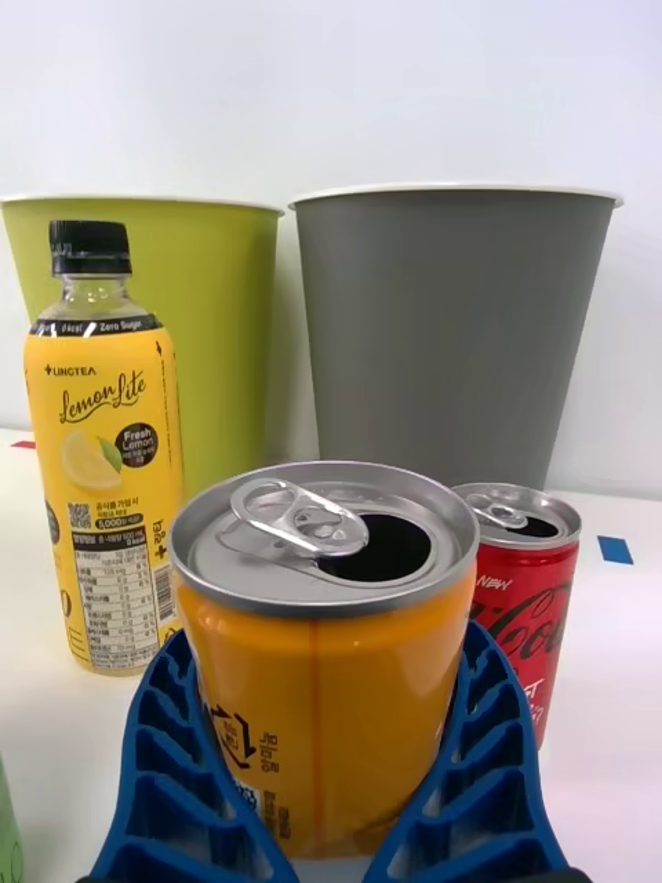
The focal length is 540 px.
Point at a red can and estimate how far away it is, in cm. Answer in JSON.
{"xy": [522, 600], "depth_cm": 18.6}
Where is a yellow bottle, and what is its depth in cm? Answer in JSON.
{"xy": [105, 449], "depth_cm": 22.5}
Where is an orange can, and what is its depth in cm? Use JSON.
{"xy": [324, 635], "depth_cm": 8.6}
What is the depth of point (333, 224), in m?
0.30
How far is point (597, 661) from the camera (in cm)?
27.6
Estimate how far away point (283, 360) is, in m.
0.51
